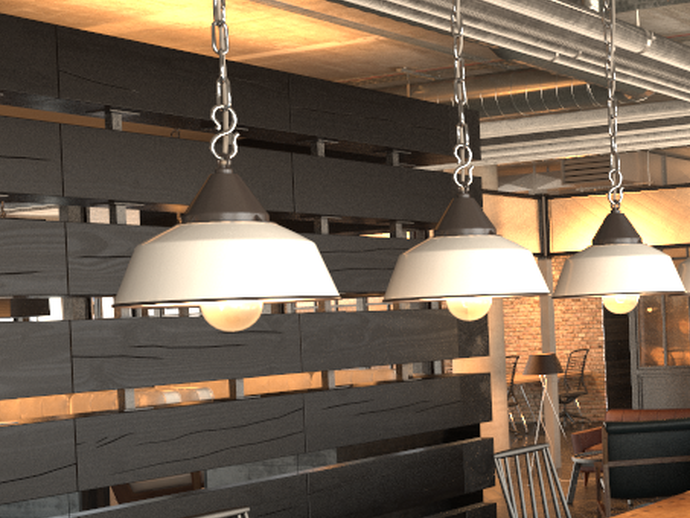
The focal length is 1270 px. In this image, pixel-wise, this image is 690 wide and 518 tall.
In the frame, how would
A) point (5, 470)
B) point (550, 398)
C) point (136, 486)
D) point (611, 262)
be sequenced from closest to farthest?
point (611, 262)
point (5, 470)
point (136, 486)
point (550, 398)

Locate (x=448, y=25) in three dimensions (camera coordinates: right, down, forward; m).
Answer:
(0.42, -0.97, 5.46)

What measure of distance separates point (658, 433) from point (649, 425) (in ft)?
0.43

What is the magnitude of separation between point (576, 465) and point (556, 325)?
27.1 feet

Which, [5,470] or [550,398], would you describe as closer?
[5,470]

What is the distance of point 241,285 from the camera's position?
2.23 m

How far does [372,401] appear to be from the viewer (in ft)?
22.6

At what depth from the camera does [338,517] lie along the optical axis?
666cm

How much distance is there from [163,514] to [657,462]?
3681 mm

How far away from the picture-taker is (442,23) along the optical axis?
5.43 meters

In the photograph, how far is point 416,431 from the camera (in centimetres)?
714

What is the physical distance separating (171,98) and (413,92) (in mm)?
2475

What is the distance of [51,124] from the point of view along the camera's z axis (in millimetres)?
5664

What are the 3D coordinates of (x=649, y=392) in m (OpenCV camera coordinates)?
(3.07, 1.40, 13.18)

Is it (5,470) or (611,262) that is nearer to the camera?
(611,262)

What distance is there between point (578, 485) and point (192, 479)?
5869 millimetres

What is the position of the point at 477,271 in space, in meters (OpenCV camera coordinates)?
(0.27, 0.03, 2.74)

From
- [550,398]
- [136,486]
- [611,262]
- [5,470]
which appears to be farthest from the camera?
[550,398]

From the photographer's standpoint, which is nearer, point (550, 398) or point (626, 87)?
point (626, 87)

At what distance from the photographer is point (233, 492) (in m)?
6.19

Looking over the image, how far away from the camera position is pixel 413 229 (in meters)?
7.87

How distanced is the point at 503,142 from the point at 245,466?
336cm

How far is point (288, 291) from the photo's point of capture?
2.26 metres
